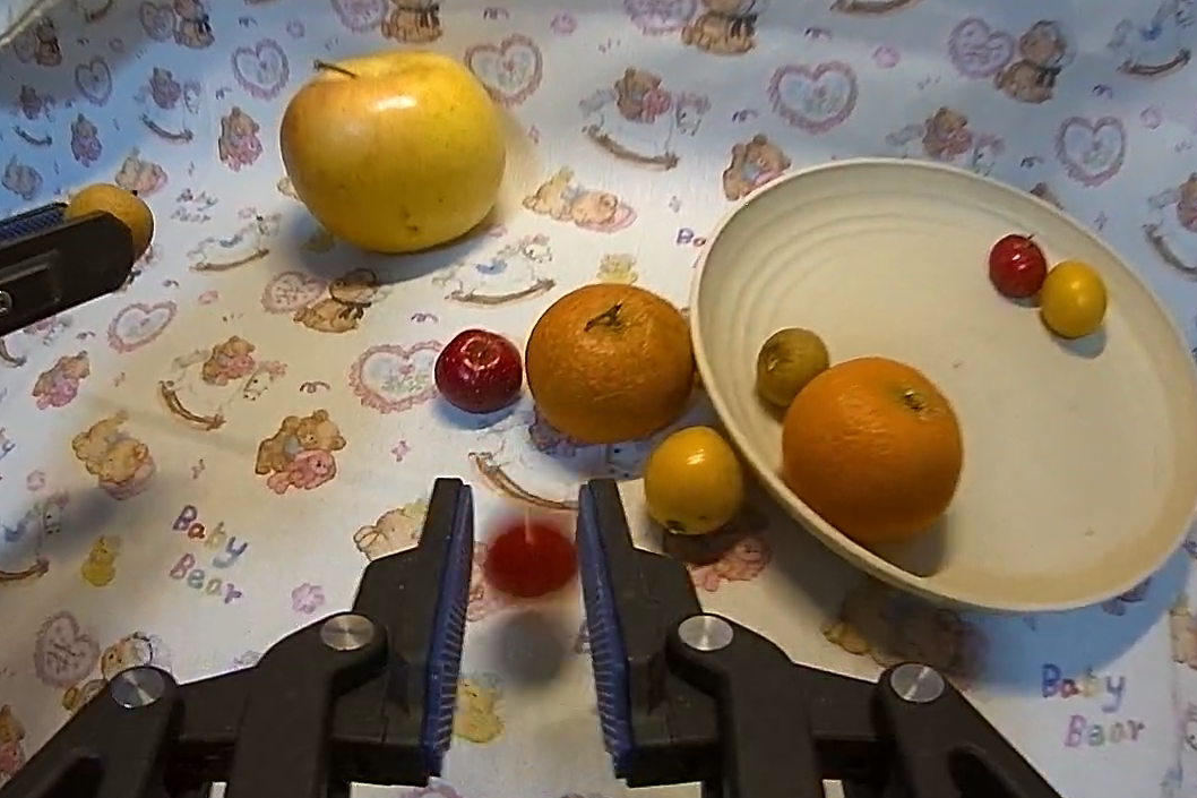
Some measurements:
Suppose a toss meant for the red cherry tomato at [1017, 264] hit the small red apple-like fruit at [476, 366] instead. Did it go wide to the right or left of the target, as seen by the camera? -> left
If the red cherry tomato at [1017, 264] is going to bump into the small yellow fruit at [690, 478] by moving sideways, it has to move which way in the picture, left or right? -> left
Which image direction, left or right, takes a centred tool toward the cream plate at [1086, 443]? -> right
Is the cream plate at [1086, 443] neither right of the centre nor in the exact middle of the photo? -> no
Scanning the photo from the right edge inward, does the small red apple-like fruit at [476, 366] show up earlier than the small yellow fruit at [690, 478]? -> no
